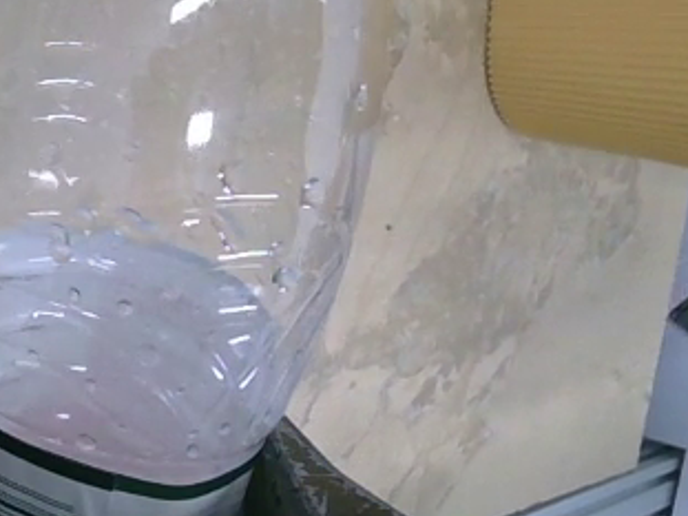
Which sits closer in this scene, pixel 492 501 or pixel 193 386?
pixel 193 386

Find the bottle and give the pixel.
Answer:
[147, 140]

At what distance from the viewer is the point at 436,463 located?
56.7 centimetres

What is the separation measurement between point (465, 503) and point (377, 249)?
198 millimetres

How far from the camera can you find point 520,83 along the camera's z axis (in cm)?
51.2

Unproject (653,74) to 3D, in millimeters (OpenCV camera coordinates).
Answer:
(132, -81, 461)

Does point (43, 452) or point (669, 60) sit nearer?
point (43, 452)

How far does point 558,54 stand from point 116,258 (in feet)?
1.348

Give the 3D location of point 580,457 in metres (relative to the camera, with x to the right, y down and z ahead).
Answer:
(0.155, 0.135, 0.699)

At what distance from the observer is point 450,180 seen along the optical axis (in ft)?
1.703

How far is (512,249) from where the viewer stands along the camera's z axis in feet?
1.892

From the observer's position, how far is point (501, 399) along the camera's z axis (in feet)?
1.981

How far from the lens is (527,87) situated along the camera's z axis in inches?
20.13

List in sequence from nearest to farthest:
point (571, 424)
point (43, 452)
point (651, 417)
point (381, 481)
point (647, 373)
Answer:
1. point (43, 452)
2. point (381, 481)
3. point (571, 424)
4. point (647, 373)
5. point (651, 417)

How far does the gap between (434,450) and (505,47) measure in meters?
0.222

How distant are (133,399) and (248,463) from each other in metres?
0.017

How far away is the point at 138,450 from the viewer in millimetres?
104

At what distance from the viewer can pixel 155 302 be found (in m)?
0.112
